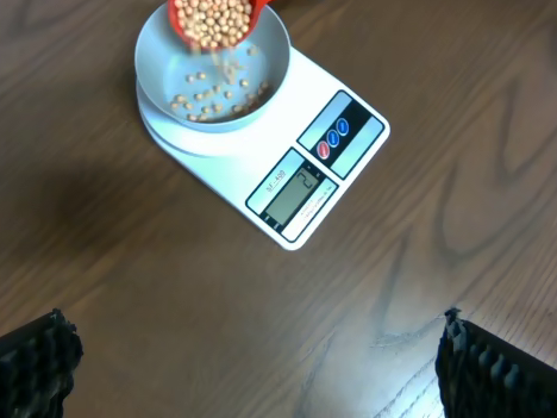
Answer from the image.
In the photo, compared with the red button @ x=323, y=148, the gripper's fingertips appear lower.
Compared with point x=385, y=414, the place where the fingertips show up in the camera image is higher.
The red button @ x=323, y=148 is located 27.3 centimetres from the end effector's fingertips.
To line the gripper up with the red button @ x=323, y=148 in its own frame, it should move 5.6 centimetres right and 3.7 centimetres down.
